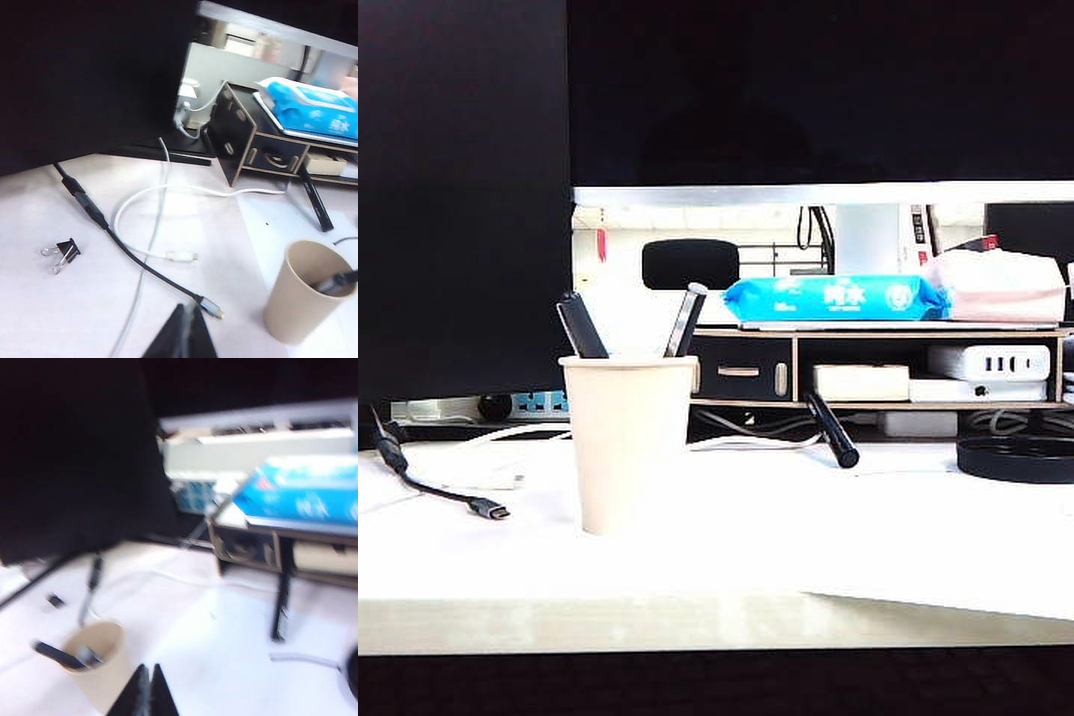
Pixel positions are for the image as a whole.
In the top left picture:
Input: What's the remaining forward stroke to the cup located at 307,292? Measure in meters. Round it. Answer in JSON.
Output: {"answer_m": 0.16}
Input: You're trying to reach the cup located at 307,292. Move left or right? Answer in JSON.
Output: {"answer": "right"}
